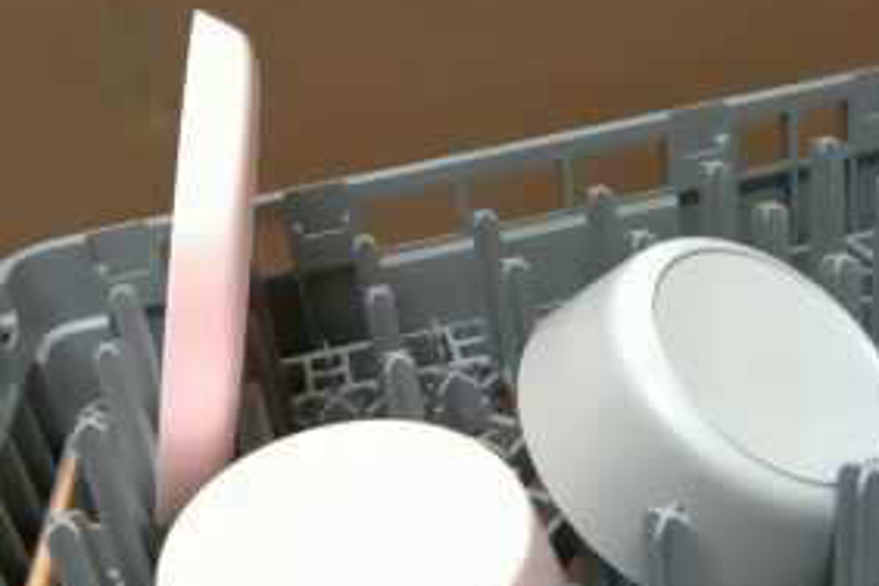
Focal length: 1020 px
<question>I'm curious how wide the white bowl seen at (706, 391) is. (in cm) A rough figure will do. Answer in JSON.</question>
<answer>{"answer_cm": 9}</answer>
